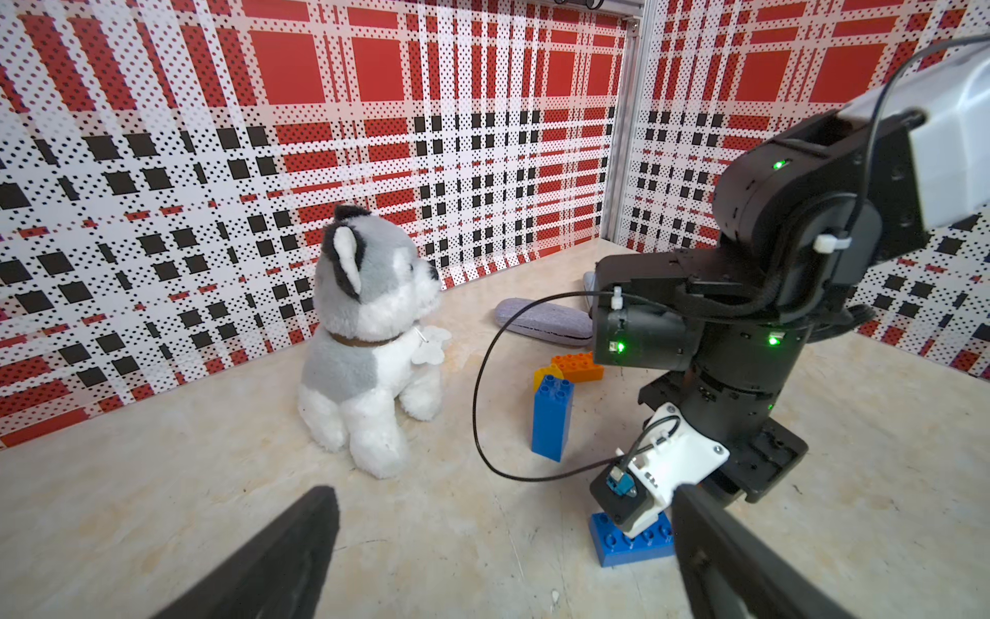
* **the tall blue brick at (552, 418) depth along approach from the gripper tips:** 8 inches
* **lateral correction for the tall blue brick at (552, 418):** Right
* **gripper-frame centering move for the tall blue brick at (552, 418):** 2 inches to the right, 6 inches down
